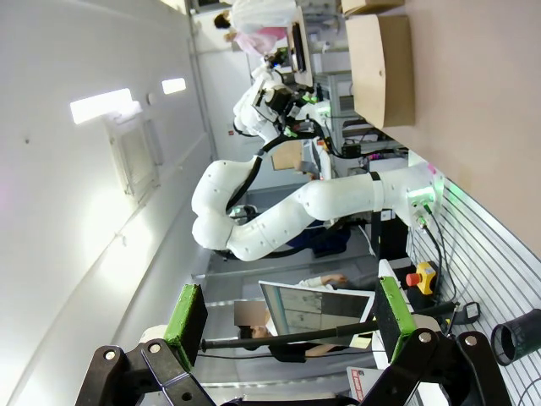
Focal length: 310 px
Give me the depth of the spot at pixel (337, 89). I need it in metres. Digits only.
2.17
Give me the depth of the spot at pixel (116, 190). I need it in metres. Digits only.
2.51
Give me the depth of the spot at pixel (18, 106). I need it in metres. Digits only.
1.36
Give me the depth of the spot at pixel (109, 352). I need it in metres. Digits only.
0.09
Give me the depth of the spot at pixel (77, 245). I need it in metres. Digits only.
1.93
Give me the depth of the spot at pixel (68, 219). I need it in metres. Digits only.
1.86
In this picture, how far from the camera is the spot at pixel (259, 39), in metres? Digits only.
3.93
Estimate the real-world distance between the spot at pixel (337, 89) and the spot at pixel (18, 106). I need it in metres. Digits only.
2.24
